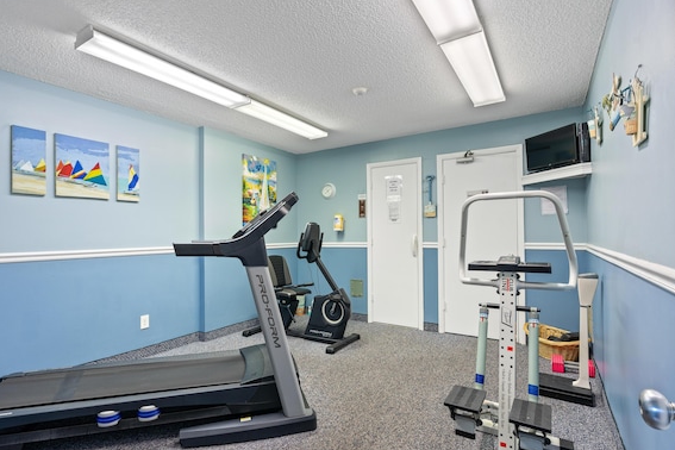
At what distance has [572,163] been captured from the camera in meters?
3.08

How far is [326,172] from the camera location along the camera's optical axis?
5155 millimetres

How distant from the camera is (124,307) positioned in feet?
10.3

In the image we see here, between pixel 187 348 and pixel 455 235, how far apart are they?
327 cm

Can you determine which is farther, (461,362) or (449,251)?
(449,251)

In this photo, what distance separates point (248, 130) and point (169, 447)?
10.8 feet

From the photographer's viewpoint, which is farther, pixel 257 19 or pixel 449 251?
pixel 449 251

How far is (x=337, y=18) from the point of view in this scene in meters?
2.03

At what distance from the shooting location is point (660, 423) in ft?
1.65

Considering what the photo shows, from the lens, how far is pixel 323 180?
17.0 feet

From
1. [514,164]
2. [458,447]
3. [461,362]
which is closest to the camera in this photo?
[458,447]

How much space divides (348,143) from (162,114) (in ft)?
7.81

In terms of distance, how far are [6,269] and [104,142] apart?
4.26 ft

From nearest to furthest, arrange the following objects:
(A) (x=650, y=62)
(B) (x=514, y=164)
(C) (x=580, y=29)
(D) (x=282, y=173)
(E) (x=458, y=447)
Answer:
(A) (x=650, y=62) → (E) (x=458, y=447) → (C) (x=580, y=29) → (B) (x=514, y=164) → (D) (x=282, y=173)

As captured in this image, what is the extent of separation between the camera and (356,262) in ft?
16.0

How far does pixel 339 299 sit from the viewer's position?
3.73 m

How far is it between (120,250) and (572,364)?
4108 millimetres

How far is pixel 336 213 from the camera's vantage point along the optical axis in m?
5.04

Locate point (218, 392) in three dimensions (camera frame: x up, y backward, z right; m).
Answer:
(-0.99, -1.99, -0.71)

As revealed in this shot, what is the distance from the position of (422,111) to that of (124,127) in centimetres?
294

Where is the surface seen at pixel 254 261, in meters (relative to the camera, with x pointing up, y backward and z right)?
(-0.22, -2.04, -0.51)

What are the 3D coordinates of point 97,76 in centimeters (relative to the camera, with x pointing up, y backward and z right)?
(116, -262, -188)

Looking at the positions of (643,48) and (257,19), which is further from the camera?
(257,19)
